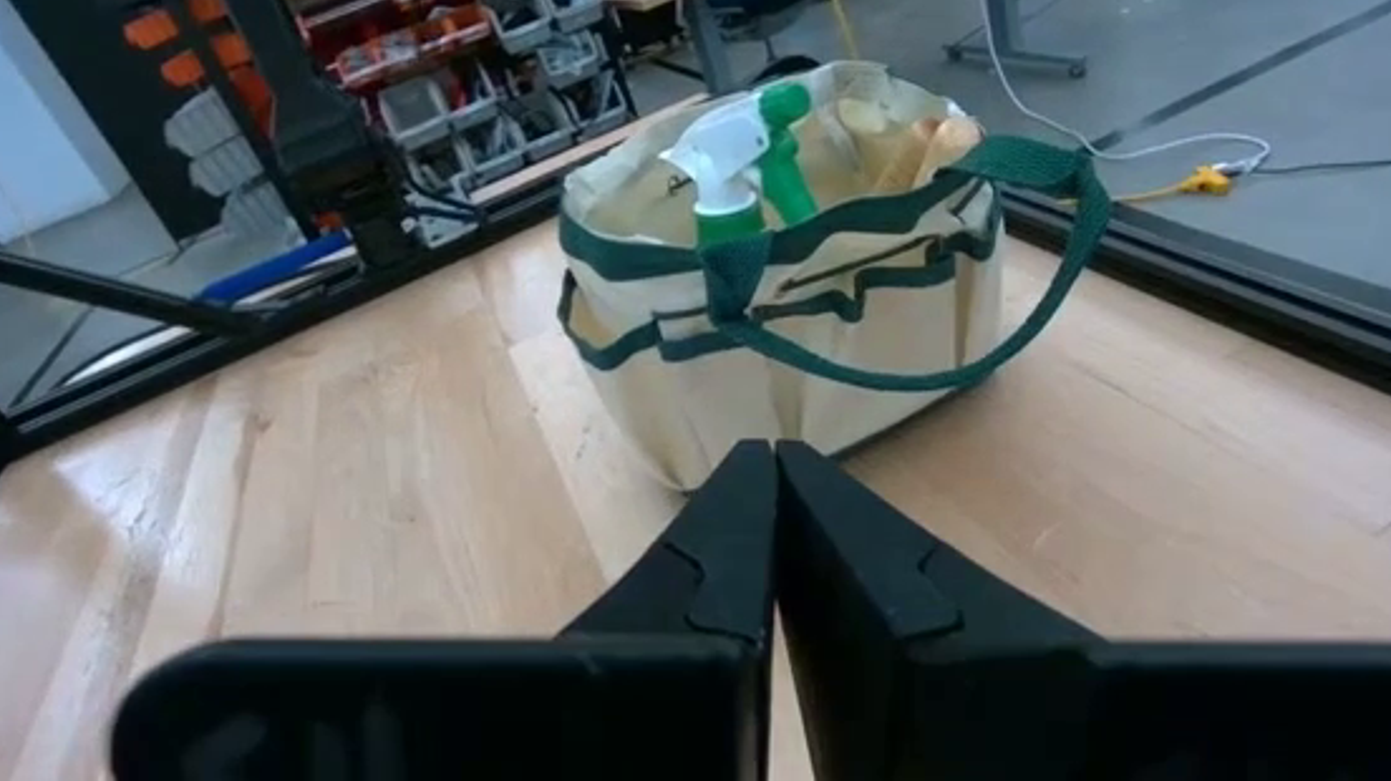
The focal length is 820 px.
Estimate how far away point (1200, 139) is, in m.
2.236
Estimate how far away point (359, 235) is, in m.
0.733
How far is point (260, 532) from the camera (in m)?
0.479
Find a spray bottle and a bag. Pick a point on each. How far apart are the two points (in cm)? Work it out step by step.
Spray bottle: pixel (737, 149), depth ≈ 32.9 cm
Bag: pixel (865, 306), depth ≈ 31.4 cm
Gap across the image ≈ 8.0 cm
Depth gap = 32.9 − 31.4 = 1.5 cm
Distance = √(gap across the image² + depth gap²) = √(8.0² + 1.5²) = 8.1 cm
